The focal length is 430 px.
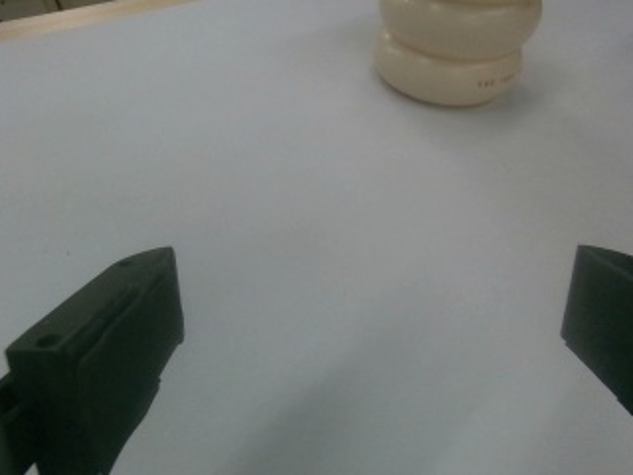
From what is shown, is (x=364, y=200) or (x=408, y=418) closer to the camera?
(x=408, y=418)

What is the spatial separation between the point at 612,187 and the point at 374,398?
0.614ft

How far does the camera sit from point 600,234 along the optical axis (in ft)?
0.681

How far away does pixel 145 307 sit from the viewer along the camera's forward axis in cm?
7.6

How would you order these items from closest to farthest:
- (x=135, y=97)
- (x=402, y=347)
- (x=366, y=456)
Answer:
1. (x=366, y=456)
2. (x=402, y=347)
3. (x=135, y=97)

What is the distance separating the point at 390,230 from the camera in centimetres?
20.5

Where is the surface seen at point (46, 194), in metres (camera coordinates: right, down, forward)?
(-0.134, -0.021, 0.215)

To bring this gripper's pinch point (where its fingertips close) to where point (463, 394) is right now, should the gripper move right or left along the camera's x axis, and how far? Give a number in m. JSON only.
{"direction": "right", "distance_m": 0.039}

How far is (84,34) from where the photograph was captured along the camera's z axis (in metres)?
0.337

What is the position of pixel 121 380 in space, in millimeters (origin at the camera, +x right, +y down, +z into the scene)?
(-31, 23, 69)

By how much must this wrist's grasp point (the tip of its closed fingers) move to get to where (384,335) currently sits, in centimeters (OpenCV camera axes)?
(1.3, 3.2, 5.5)

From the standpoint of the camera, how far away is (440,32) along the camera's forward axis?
243 millimetres

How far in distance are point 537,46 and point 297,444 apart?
0.366 m

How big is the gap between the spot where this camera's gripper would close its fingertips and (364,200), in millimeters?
110

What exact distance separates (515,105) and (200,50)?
0.761 feet

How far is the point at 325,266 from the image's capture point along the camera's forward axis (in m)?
0.189

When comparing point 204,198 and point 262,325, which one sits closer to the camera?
point 262,325

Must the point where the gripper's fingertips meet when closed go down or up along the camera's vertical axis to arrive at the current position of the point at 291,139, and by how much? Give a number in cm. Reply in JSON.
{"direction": "up", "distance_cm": 6.4}

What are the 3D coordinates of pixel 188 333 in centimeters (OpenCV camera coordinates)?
(-4.9, 3.7, 16.5)

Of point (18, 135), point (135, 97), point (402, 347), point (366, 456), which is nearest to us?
point (366, 456)

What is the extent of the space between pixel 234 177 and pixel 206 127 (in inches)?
1.98

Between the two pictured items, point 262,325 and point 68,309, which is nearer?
point 68,309

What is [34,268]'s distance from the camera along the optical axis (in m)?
0.184

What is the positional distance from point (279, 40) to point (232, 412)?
293mm

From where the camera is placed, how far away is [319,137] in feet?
0.834

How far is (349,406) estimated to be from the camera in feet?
0.486
